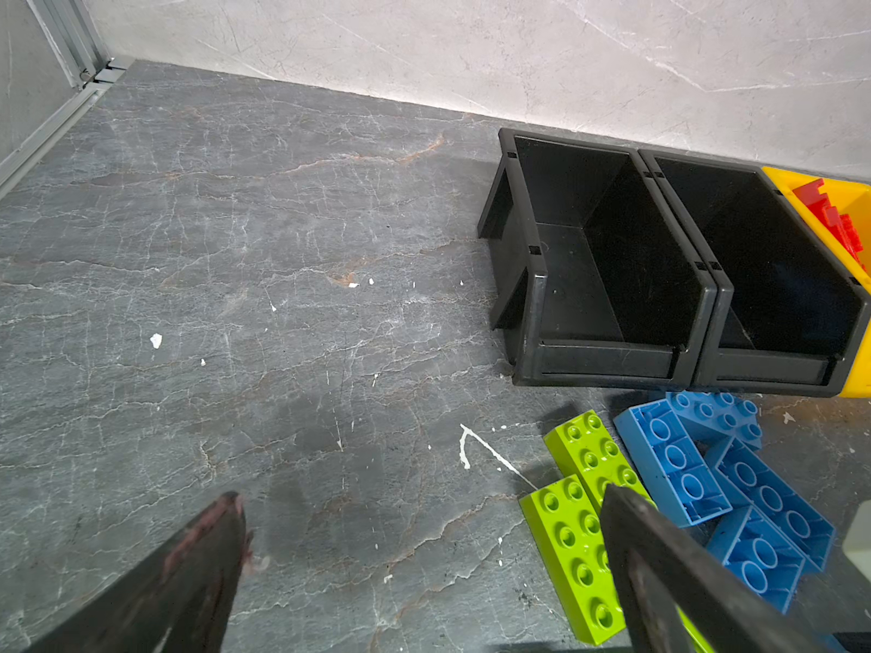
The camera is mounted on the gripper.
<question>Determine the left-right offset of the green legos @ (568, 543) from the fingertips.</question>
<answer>7.4cm right</answer>
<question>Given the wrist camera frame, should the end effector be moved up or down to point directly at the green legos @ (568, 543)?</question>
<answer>down</answer>
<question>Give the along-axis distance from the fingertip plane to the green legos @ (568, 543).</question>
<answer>about 5.7cm</answer>
